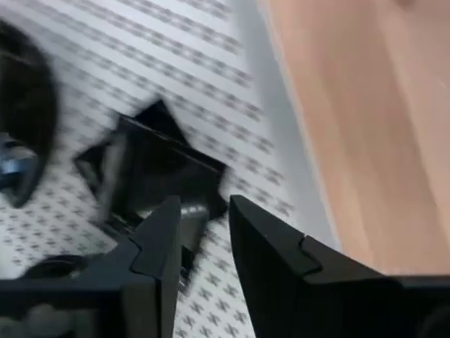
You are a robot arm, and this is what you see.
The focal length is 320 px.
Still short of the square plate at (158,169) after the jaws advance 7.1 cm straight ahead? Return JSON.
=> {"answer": false}
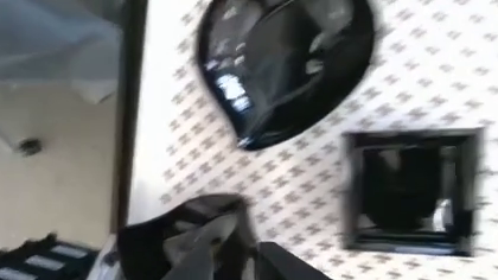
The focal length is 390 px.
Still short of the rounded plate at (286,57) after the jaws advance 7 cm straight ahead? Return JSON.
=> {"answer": true}
